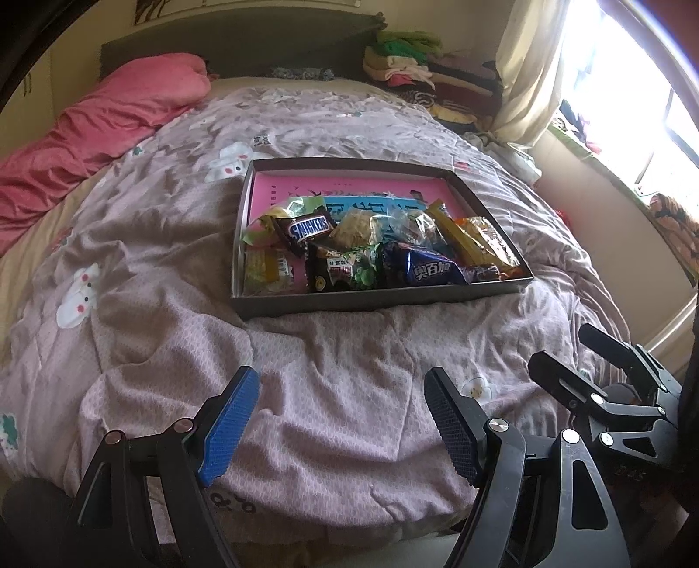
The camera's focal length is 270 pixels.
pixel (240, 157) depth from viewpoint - 36.4 cm
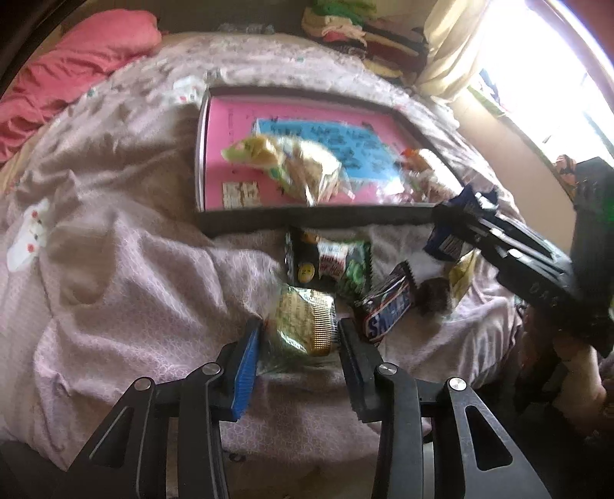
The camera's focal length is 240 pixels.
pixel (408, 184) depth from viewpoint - 21.5 cm
